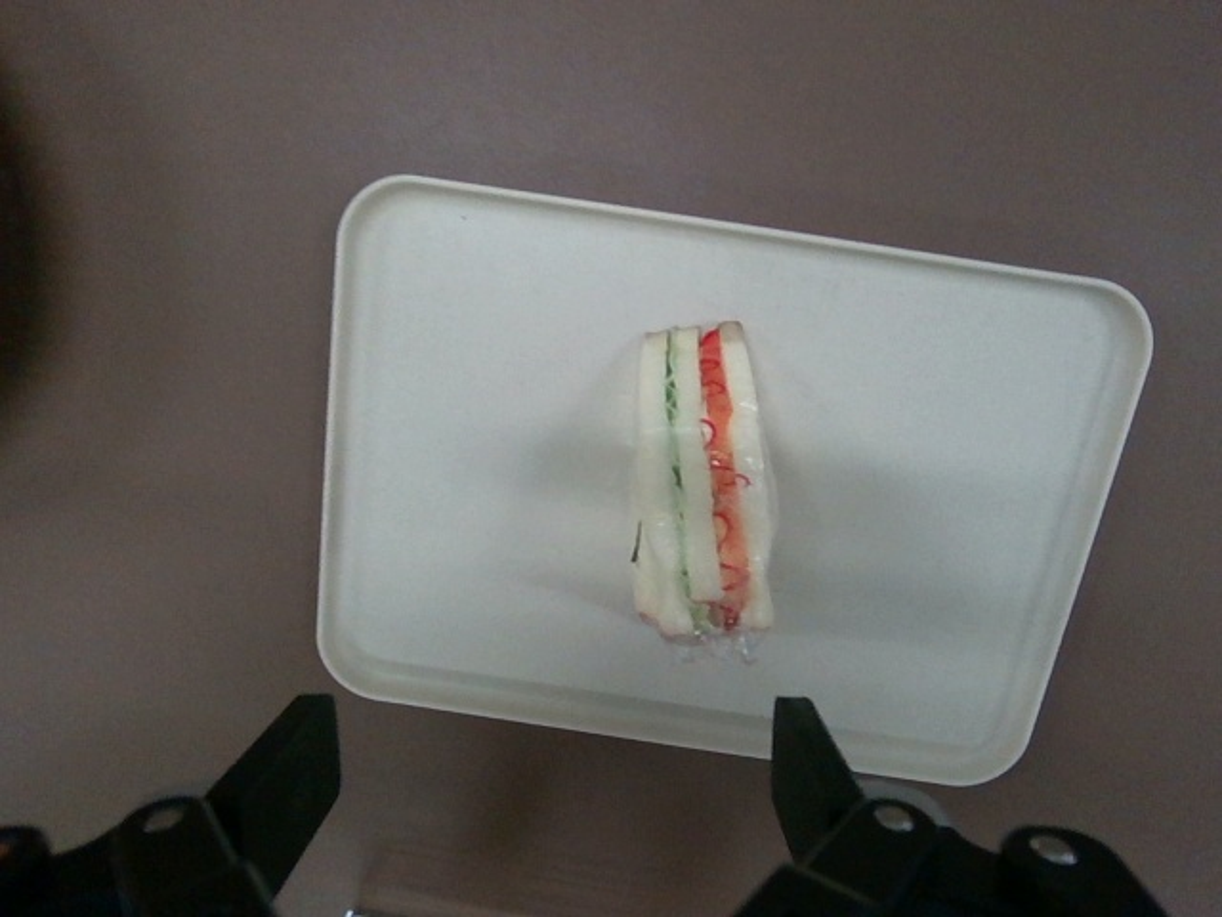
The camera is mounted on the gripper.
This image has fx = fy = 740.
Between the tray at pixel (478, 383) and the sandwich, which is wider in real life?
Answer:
the tray
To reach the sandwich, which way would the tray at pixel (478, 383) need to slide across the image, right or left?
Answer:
right
